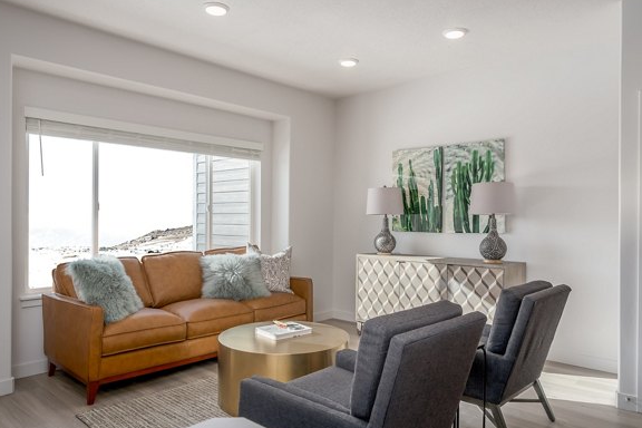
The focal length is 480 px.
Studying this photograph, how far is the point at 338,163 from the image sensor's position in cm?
569

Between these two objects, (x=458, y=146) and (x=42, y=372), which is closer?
(x=42, y=372)

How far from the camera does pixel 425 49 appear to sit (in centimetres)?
404

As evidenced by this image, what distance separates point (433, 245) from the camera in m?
4.83

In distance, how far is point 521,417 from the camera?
2907 mm

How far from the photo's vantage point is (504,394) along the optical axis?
2405mm

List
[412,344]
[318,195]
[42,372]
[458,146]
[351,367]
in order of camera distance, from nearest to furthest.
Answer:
[412,344]
[351,367]
[42,372]
[458,146]
[318,195]

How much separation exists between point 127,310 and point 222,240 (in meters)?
1.80

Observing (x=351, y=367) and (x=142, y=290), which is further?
(x=142, y=290)

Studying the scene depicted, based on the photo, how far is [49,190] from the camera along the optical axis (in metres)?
3.84

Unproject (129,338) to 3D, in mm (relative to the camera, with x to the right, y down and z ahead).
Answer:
(-1288, 837, 3240)

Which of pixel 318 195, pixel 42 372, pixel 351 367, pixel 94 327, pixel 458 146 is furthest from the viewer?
pixel 318 195

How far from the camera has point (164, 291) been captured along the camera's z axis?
13.2 feet

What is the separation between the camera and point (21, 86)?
11.7 ft

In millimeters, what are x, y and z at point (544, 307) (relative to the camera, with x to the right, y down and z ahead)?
(1134, 472, 2450)

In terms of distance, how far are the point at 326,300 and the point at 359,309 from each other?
0.88m

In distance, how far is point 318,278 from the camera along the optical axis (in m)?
5.56

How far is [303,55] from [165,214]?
2007mm

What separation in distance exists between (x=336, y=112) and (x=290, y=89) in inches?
29.1

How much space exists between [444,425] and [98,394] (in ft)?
7.89

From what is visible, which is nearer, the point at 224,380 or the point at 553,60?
the point at 224,380

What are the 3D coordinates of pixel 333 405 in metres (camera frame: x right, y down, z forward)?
(0.05, 0.71, 1.80)

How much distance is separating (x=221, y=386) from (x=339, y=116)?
143 inches
